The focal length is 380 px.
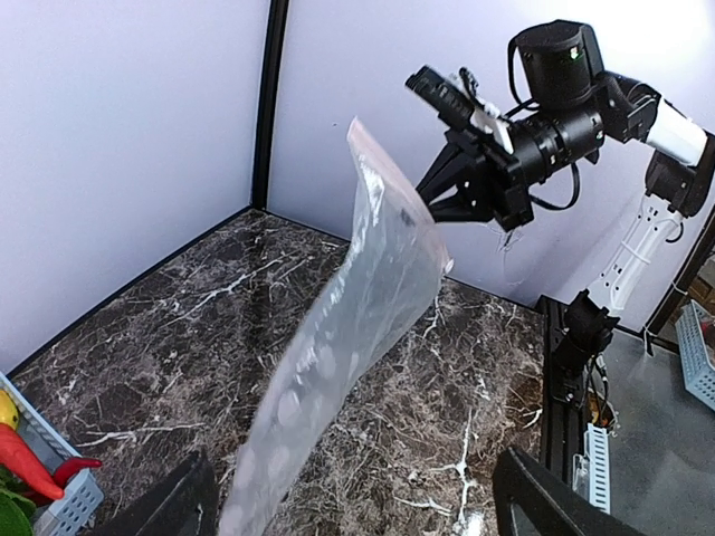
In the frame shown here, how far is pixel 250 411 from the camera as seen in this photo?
45.3 centimetres

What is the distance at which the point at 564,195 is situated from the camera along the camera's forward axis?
2.202ft

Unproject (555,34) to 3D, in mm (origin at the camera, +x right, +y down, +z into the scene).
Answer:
(164, -186, 232)

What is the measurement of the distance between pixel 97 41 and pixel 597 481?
0.94m

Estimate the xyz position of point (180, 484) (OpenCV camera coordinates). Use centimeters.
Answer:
(-3.8, 4.9, 7.3)

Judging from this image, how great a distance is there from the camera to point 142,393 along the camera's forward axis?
0.44 m

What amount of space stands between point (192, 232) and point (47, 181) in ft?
1.22

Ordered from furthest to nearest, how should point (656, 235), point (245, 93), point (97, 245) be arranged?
point (245, 93) > point (97, 245) > point (656, 235)

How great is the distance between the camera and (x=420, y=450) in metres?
0.44

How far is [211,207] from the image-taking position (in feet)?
2.63

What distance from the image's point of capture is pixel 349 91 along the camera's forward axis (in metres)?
0.75

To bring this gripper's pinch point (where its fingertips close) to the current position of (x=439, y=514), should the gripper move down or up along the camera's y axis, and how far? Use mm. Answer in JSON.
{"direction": "down", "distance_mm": 227}

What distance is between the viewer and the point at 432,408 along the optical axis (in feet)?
1.65

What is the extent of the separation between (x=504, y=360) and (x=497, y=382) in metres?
0.06

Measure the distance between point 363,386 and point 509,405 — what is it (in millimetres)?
227

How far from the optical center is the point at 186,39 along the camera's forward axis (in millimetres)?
544

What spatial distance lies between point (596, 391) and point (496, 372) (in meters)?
0.20

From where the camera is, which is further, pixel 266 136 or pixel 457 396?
pixel 266 136

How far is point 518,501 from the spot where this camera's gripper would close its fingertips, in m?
0.04

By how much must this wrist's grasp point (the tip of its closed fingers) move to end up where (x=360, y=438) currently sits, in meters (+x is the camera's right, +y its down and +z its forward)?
(0.013, 0.157, 0.356)

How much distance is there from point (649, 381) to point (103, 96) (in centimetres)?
109.8

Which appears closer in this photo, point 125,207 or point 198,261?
point 125,207

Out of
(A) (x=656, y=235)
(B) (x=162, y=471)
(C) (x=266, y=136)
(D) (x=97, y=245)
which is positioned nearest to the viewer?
(B) (x=162, y=471)

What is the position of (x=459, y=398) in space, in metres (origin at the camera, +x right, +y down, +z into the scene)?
(0.163, 0.187, 0.523)

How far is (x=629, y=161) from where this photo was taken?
1.901 feet

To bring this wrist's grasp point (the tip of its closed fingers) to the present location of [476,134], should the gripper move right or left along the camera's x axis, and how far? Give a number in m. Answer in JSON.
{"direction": "right", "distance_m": 0.103}

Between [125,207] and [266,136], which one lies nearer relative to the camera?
[125,207]
